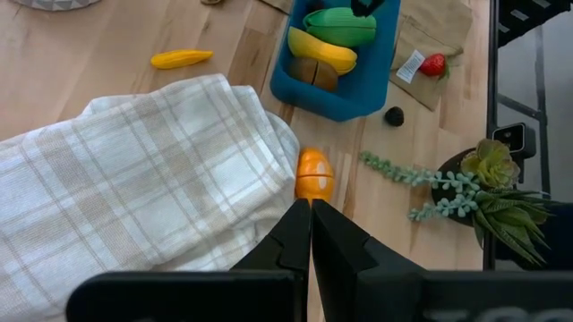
Say the depth of the point at (96, 12). Report lengths in inches. Round it.
Answer:
Around 12 inches.
If you measured from the camera, would the point at (273, 199) or the point at (421, 218) be closer?
Answer:
I'd say the point at (273, 199).
what's the real distance the point at (554, 114) to the point at (466, 233)
Report lengths in inches. Round it.
Answer:
Somewhere around 88 inches.
How far away from the viewer does the point at (466, 233) sit? Report lengths in inches. Round it.
Answer:
About 16 inches.
